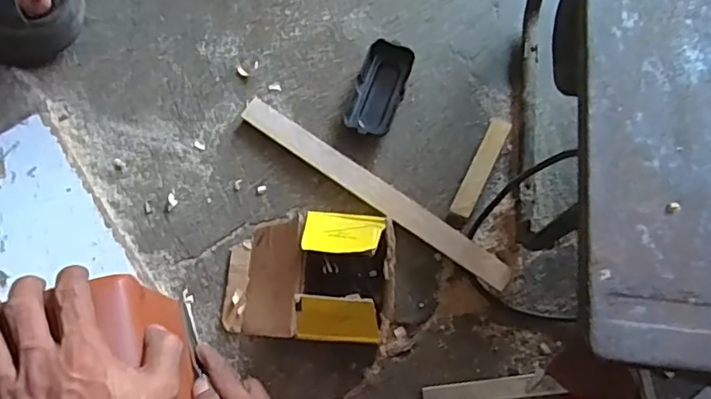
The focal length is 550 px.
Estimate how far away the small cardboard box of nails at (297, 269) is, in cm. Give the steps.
Edge pixels: (226, 278), (393, 279)
True size ≈ 16.0 cm
Size in pixels = √((393 - 226)² + (279 - 278)²) = 167 px
Depth = focal length × true size / size in pixels = 550 × 16.0 / 167 = 52.7 cm
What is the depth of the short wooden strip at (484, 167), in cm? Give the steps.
Edge pixels: (502, 119), (458, 215)
True size ≈ 11.0 cm
Size in pixels = √((502 - 458)² + (215 - 119)²) = 106 px
Depth = focal length × true size / size in pixels = 550 × 11.0 / 106 = 57.1 cm
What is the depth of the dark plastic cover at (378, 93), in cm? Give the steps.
Edge pixels: (394, 44), (364, 134)
True size ≈ 10.3 cm
Size in pixels = √((394 - 364)² + (134 - 44)²) = 95 px
Depth = focal length × true size / size in pixels = 550 × 10.3 / 95 = 59.6 cm
